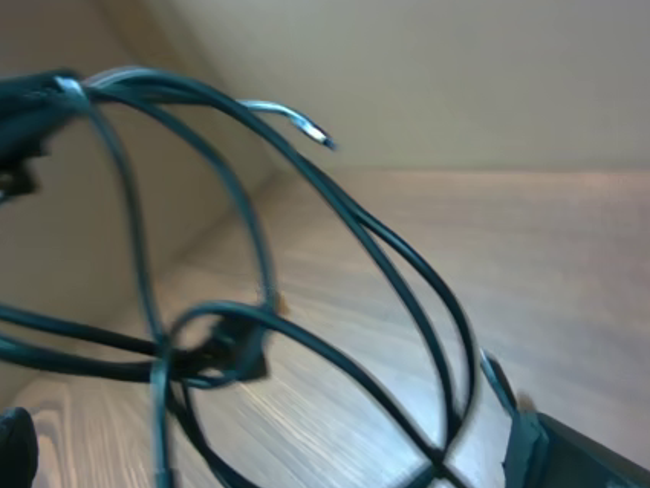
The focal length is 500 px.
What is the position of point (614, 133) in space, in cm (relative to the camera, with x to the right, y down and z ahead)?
(26.1, -10.0, 47.6)

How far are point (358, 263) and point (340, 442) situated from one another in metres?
0.237

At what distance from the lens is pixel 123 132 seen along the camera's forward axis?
844 mm

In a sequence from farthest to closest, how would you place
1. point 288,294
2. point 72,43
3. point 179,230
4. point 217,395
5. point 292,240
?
point 179,230
point 72,43
point 292,240
point 288,294
point 217,395

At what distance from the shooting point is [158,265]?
0.906m

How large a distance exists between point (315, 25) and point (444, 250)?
0.343m

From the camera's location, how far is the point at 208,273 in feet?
2.564

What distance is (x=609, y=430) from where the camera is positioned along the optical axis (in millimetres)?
303

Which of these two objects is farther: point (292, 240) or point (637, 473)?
point (292, 240)

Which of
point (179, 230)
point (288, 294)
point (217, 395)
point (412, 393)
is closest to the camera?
point (412, 393)

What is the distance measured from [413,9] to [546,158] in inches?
8.24

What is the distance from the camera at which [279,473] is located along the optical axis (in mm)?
395

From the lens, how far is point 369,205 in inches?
27.07

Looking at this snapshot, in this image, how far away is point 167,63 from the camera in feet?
2.854

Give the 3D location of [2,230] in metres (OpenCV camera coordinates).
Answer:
(-0.527, -0.023, 0.761)

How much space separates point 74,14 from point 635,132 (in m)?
0.811

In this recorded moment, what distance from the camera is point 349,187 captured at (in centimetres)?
76.7

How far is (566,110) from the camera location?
1.615 ft

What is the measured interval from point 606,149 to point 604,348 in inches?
8.85

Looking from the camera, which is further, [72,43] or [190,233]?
[190,233]

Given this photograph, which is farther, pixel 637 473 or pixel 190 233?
pixel 190 233

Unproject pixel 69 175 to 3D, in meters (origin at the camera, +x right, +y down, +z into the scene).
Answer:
(-0.434, -0.117, 0.805)

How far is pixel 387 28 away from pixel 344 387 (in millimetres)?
396
